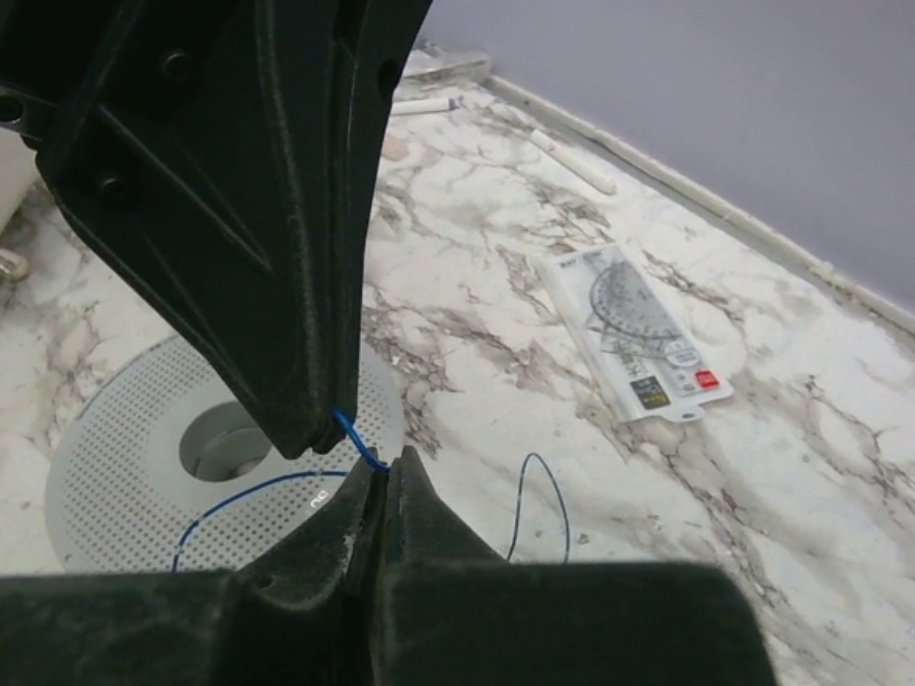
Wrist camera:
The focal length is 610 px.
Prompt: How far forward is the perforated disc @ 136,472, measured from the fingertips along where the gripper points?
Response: 0.095 metres.

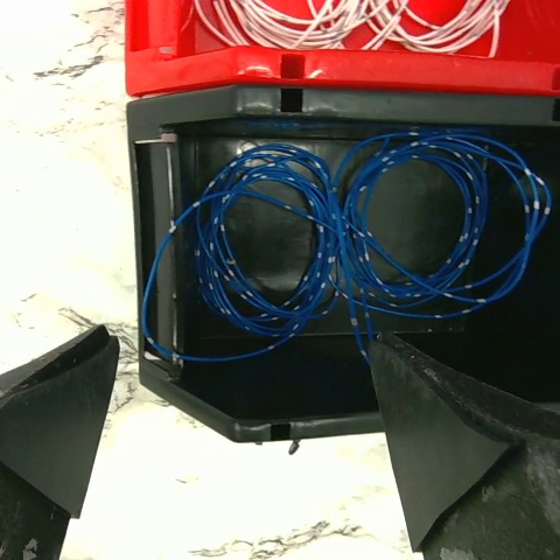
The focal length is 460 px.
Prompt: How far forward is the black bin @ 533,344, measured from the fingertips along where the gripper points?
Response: 0.023 metres.

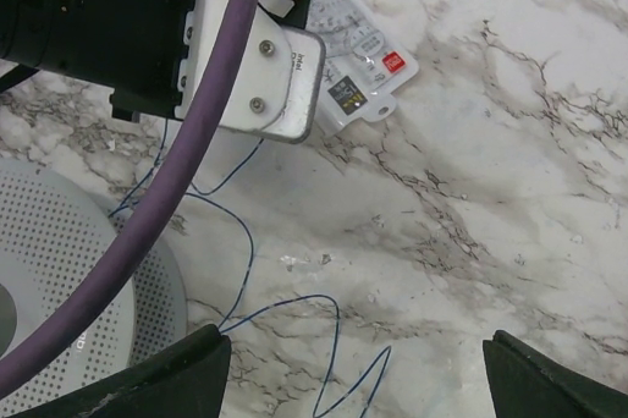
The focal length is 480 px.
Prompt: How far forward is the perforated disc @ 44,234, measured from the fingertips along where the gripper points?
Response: 0.119 metres.

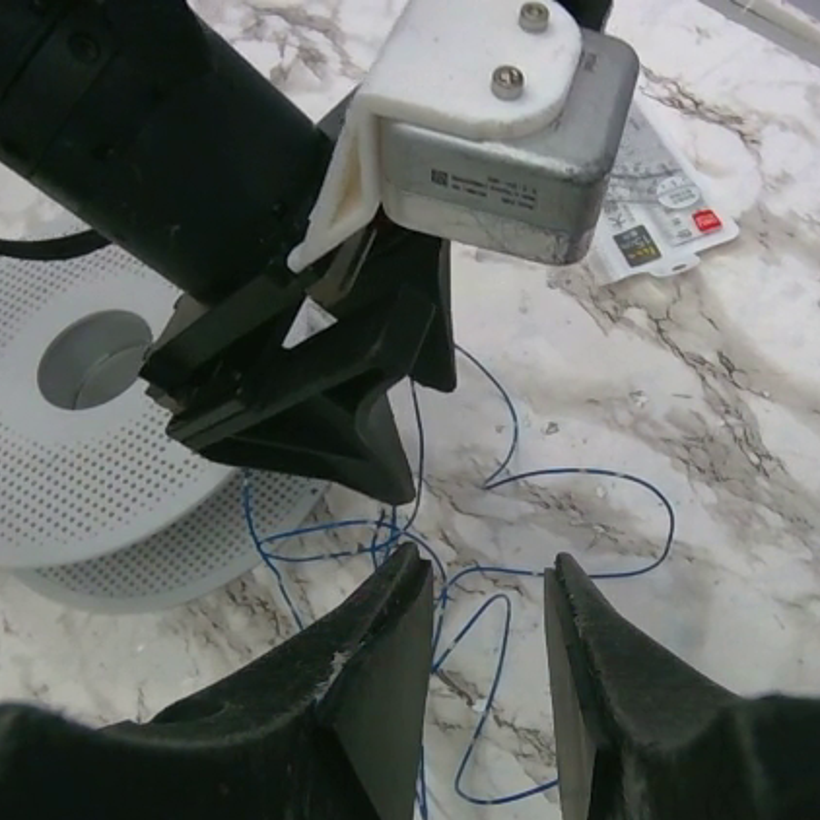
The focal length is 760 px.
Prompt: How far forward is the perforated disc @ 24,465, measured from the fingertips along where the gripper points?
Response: 0.126 metres.

